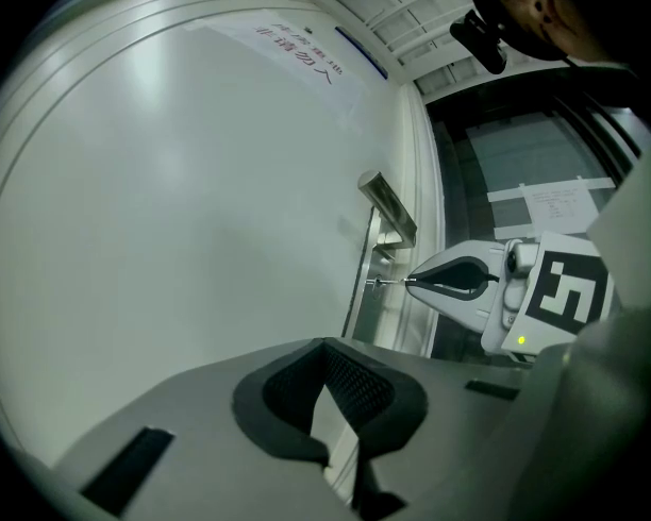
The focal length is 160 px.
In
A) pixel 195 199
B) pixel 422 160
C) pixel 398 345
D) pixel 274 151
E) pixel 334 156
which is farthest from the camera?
pixel 422 160

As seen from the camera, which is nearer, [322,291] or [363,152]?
[322,291]

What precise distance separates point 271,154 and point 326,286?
15.5 centimetres

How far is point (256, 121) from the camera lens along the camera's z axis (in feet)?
0.43

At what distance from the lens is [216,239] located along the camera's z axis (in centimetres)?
11.4

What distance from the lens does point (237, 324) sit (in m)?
0.12

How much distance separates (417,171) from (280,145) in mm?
332

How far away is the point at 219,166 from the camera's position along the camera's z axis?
4.42 inches

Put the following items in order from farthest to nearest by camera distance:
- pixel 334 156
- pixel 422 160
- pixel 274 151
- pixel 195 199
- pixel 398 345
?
pixel 422 160, pixel 398 345, pixel 334 156, pixel 274 151, pixel 195 199

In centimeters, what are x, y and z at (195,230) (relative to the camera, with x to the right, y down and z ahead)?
(-10.1, -2.4, 10.3)

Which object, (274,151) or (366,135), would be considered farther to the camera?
(366,135)

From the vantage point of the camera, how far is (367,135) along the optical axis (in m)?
0.25

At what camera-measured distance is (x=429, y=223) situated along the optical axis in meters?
0.30

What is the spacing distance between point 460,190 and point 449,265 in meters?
0.55

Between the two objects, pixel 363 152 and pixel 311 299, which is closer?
pixel 311 299

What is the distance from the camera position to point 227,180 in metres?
0.12

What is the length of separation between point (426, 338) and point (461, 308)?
0.18m

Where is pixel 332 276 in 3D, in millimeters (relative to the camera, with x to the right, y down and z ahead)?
(8, 20, 190)

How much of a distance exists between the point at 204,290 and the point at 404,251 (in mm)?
286

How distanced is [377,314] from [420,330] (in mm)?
111

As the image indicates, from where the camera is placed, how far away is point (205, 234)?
0.11 metres

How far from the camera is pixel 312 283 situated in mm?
171

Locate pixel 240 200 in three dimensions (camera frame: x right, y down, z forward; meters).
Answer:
(-0.074, -0.053, 0.126)
